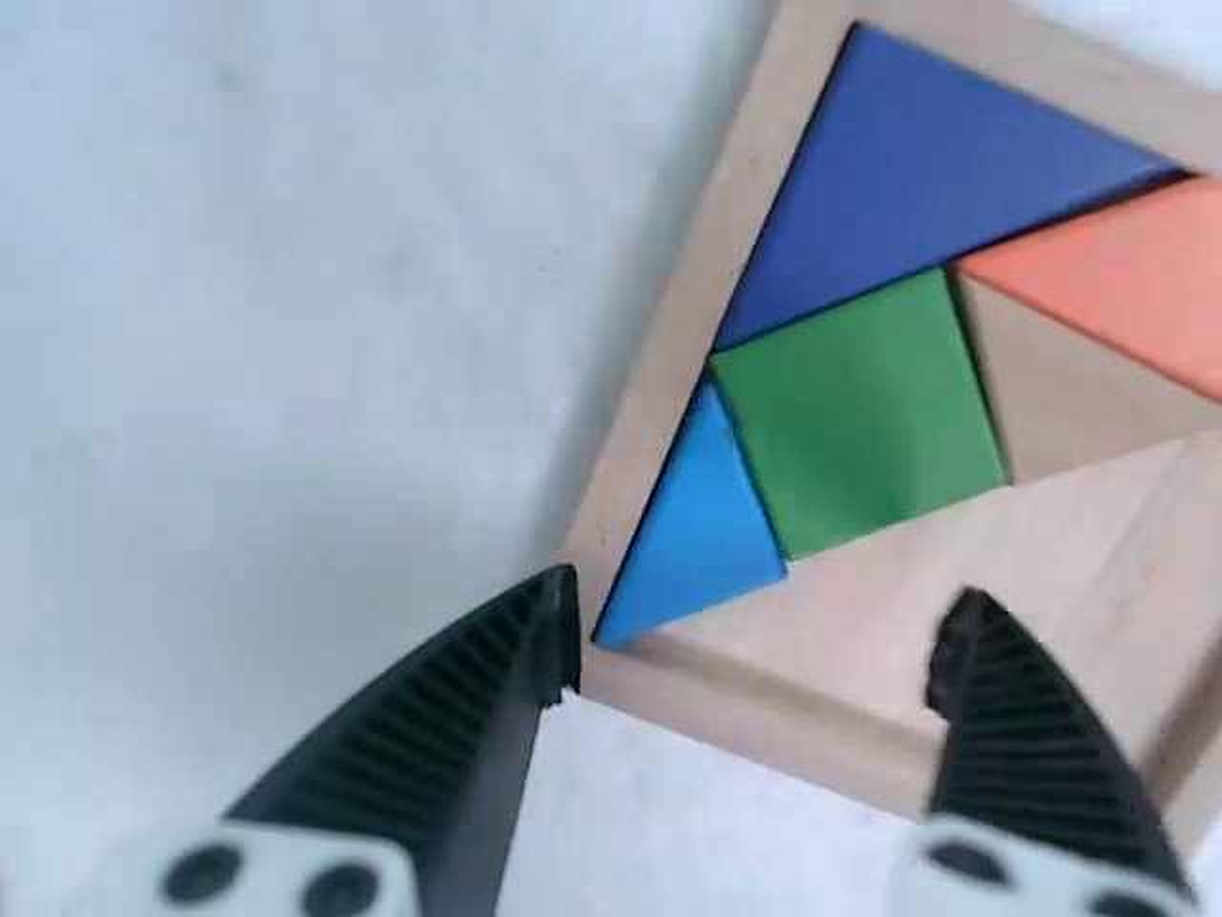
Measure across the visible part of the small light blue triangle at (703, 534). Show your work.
Actual size ≈ 2.7 cm
Opposite edges: (647, 510), (786, 569)
Size in the image = √((786 − 647)² + (569 − 510)²) = 151 px
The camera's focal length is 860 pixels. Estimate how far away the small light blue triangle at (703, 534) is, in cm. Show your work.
Distance from the camera = focal length × actual size / size in the image = 860 × 2.7 / 151 = 15.4 cm
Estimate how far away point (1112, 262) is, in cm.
13.6
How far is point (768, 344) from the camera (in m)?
0.146
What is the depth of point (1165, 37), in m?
0.138
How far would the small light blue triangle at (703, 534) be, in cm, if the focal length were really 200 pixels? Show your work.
Distance from the camera = focal length × actual size / size in the image = 200 × 2.7 / 151 = 3.6 cm
